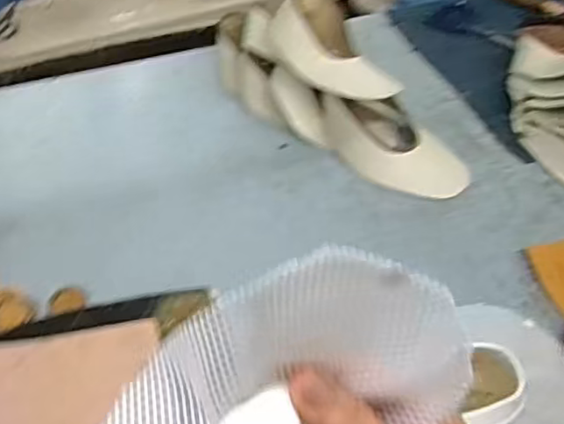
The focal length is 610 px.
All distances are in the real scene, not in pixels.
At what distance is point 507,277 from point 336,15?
439 millimetres

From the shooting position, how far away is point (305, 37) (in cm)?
91.5

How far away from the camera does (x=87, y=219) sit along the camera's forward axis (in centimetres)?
82.9

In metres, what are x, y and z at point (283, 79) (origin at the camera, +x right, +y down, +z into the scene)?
(0.000, -0.207, 0.956)

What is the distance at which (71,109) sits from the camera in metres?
1.005

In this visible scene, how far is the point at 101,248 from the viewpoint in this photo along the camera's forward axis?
0.797 metres

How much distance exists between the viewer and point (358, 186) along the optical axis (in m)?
0.889

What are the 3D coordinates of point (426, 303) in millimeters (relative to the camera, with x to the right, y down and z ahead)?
(55, 34, 274)

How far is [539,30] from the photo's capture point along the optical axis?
1094 mm

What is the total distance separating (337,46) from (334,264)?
0.769 meters

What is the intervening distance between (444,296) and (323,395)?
0.069 m

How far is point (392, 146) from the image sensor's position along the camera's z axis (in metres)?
0.916

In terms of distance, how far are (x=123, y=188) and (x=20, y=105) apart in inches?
11.39

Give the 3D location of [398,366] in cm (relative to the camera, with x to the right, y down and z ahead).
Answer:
(4.6, 6.4, 29.5)

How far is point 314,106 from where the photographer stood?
37.18 inches

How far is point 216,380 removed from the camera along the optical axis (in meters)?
0.294

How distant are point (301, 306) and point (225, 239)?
0.543 meters

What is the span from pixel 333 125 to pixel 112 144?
13.51 inches
